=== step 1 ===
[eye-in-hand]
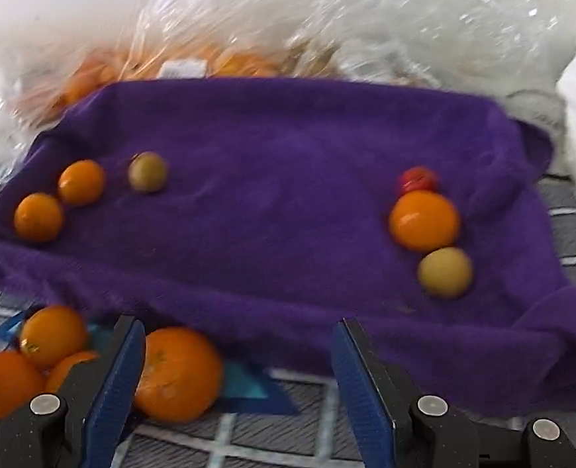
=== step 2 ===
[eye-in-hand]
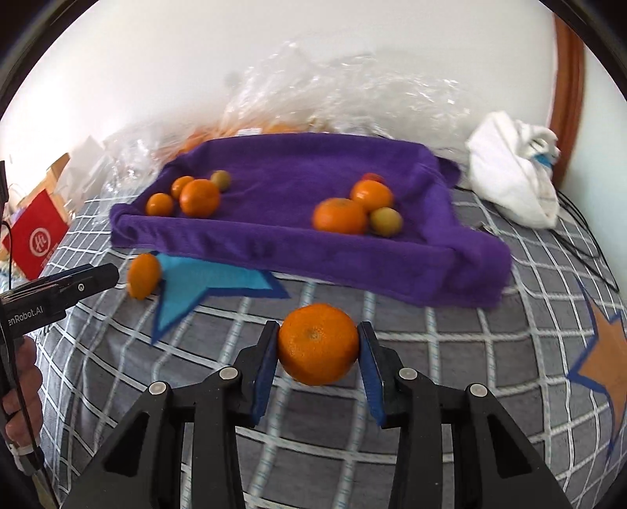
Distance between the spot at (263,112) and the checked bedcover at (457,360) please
roughly 44.3 cm

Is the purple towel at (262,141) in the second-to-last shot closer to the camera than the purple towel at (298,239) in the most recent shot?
no

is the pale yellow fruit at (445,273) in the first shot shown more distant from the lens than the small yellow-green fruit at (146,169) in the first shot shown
no

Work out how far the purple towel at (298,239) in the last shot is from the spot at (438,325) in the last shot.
roughly 10.9 cm

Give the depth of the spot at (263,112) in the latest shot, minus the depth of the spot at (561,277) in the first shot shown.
19.5 cm

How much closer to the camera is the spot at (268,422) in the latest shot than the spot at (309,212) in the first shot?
13.2 cm

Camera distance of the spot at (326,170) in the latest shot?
roughly 27.9 cm

